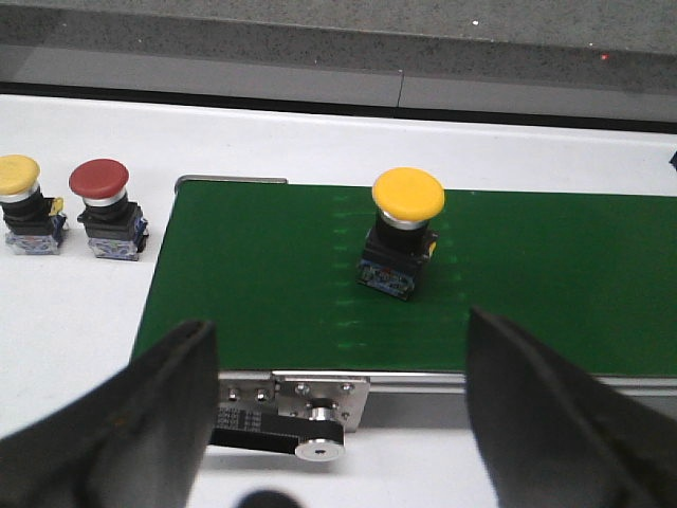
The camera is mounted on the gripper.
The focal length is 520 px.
the green conveyor belt at <257, 259> depth value - 33.0 centimetres
the yellow button at <407, 193> width (real) - 3.8 centimetres
3D distance between the red button at <97, 179> and the yellow button at <407, 193> - 21.8 centimetres
estimated depth of the red button at <97, 179> - 35.6 centimetres
